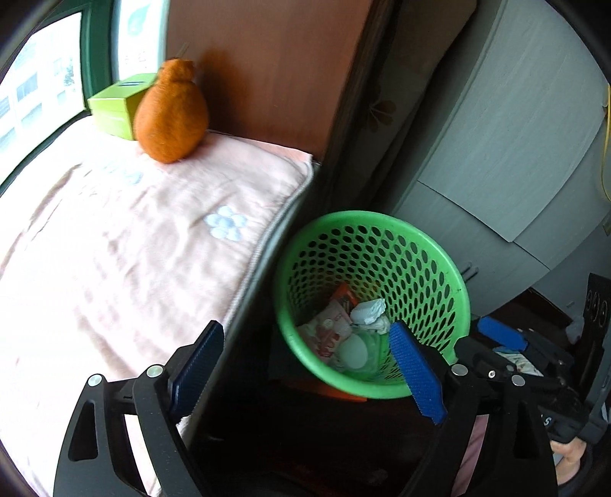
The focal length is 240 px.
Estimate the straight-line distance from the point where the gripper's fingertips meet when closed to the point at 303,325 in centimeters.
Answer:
24.4

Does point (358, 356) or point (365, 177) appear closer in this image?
point (358, 356)

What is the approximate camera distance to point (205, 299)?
0.179 meters

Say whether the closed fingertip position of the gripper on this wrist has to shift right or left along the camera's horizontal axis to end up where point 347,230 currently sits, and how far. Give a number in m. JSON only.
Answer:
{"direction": "right", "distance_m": 0.068}

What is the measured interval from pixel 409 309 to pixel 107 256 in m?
0.467

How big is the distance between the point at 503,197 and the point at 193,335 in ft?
2.216

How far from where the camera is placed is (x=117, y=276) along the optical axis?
0.557ft

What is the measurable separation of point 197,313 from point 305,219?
0.221 metres

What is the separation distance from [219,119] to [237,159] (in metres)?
0.099

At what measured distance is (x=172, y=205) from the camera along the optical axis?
0.744ft

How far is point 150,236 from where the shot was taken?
0.201 meters

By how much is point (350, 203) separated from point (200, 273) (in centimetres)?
64.4

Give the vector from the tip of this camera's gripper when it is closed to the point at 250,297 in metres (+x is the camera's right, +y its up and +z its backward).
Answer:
(-0.046, 0.003, -0.066)

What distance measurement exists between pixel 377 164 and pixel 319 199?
355 millimetres

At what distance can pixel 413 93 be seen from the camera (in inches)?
16.55

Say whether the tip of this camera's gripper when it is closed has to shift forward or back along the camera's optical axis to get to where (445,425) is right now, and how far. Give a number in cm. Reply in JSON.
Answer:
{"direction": "back", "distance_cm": 8.5}

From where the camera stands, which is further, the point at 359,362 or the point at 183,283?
the point at 359,362

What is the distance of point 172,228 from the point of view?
0.211m

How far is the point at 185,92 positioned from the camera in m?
0.209

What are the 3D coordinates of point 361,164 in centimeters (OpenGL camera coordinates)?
(16.4, 27.7, -62.9)

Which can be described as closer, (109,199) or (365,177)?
(109,199)

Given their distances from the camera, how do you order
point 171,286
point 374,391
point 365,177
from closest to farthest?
point 171,286 → point 374,391 → point 365,177

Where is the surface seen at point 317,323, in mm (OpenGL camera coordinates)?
(22, -108, -392)

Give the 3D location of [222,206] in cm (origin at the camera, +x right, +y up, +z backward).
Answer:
(-9.0, 5.8, -23.9)

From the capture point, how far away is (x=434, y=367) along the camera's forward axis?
0.073 metres

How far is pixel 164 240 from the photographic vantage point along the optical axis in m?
0.201

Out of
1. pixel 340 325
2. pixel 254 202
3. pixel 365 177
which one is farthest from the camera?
pixel 365 177
